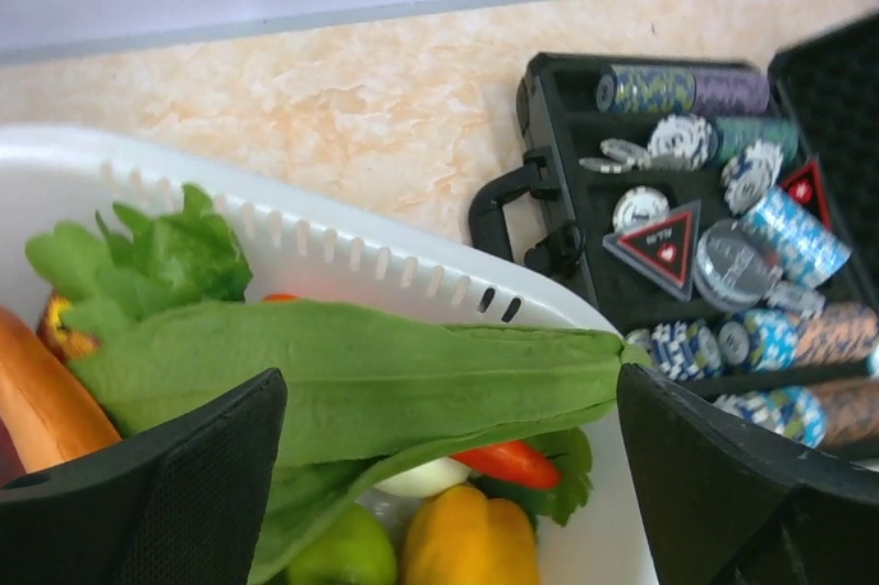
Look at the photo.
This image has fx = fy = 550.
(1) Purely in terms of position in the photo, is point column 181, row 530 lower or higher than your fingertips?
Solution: Lower.
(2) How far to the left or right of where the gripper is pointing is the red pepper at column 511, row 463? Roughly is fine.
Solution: 3 centimetres right.
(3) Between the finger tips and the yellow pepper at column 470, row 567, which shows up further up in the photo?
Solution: The finger tips.
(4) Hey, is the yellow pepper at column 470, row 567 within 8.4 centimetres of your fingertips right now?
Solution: No.
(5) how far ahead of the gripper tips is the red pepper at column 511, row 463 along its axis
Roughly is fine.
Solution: Approximately 4 centimetres.
